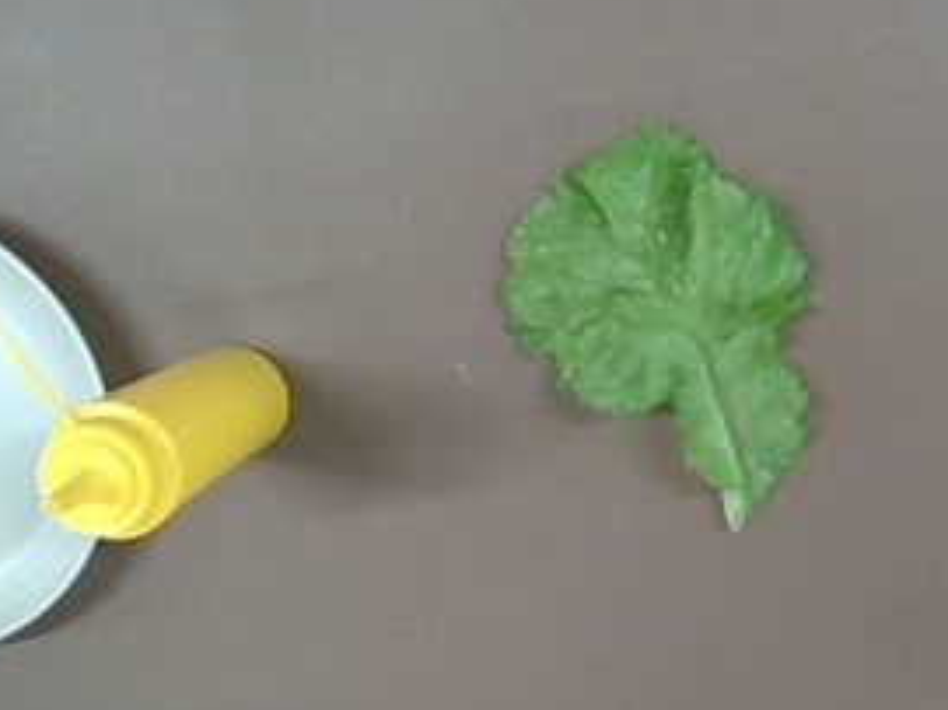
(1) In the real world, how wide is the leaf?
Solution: Around 0.142 metres
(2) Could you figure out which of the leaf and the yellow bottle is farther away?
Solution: The leaf
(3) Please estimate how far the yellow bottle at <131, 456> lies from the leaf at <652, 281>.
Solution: Around 0.219 metres
